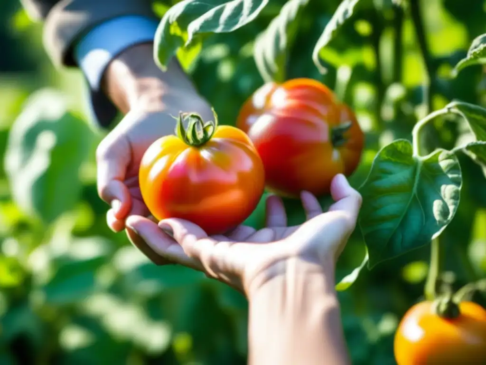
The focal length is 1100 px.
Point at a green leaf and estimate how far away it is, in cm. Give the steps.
Location: (46, 156)
Endpoints: (43, 220), (51, 90)
Span in pixels = sqrt((51 - 43)^2 + (220 - 90)^2) = 130 px
Physical span: about 13.4 cm
Depth = focal length * physical span / span in pixels = 1100 * 13.4 / 130 = 113.4 cm
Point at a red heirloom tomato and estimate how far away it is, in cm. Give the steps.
Location: (301, 136)
Endpoints: (255, 92), (349, 175)
Span in pixels = sqrt((349 - 255)^2 + (175 - 92)^2) = 125 px
Physical span: about 9.4 cm
Depth = focal length * physical span / span in pixels = 1100 * 9.4 / 125 = 82.7 cm
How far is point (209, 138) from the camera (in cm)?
78.5
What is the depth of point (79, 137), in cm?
115.5
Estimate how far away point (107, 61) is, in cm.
96.7
